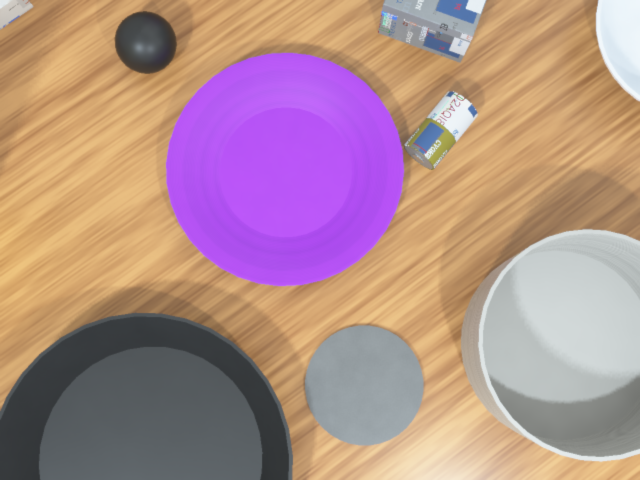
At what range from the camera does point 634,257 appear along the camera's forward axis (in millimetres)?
659

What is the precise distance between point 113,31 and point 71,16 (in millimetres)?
41

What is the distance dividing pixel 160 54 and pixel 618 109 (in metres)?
0.401

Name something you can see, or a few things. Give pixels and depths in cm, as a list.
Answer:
- ball (145, 42): 69.6 cm
- coaster (364, 385): 70.5 cm

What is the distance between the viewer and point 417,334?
71.4 cm

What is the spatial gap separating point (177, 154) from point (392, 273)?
21.0 cm

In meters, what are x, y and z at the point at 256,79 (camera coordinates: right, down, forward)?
(-0.055, -0.139, 0.728)

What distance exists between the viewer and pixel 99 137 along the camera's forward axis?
737 millimetres

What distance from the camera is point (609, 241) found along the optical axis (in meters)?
0.648

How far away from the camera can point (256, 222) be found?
0.723 m

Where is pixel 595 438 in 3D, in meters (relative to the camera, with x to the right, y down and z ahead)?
(0.224, 0.162, 0.683)

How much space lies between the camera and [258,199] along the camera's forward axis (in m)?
0.726

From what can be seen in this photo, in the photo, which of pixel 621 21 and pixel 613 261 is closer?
pixel 613 261

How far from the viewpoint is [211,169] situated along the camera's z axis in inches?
28.60

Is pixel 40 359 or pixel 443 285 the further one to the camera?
pixel 443 285

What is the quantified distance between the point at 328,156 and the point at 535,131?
184 mm

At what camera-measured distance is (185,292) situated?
71.9 centimetres
